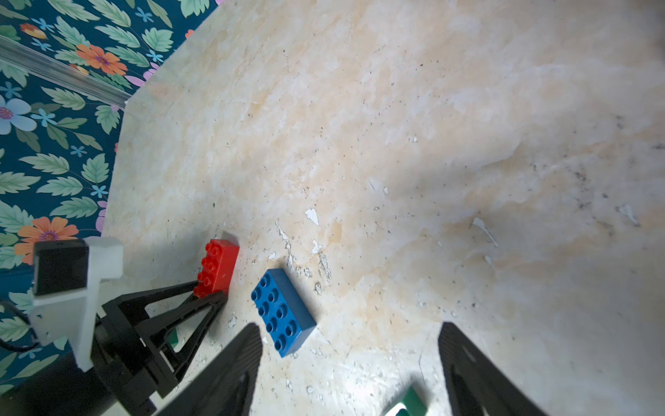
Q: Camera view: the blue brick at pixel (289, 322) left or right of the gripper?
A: left
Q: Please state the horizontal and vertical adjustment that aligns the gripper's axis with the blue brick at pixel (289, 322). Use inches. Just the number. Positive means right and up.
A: (-1.8, -3.2)
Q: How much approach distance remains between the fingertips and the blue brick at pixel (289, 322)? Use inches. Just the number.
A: 2.7
